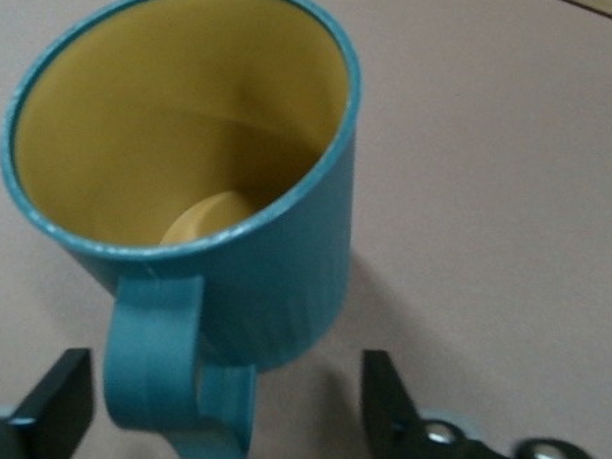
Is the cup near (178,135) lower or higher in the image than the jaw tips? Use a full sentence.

In the image, the cup near (178,135) appears higher than the jaw tips.

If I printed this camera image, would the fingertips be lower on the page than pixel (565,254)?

Yes.

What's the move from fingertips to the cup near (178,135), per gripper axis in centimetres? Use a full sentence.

For the jaws to reach the cup, they need to travel 1.7 centimeters left, 7.8 centimeters up and 2.3 centimeters forward.

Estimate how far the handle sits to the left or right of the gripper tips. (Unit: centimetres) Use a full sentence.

The off-center distance of the handle from the gripper centerline is 0.6 centimeters left.

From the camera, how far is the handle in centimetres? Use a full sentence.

The distance from the camera to the handle is 9.5 centimeters.

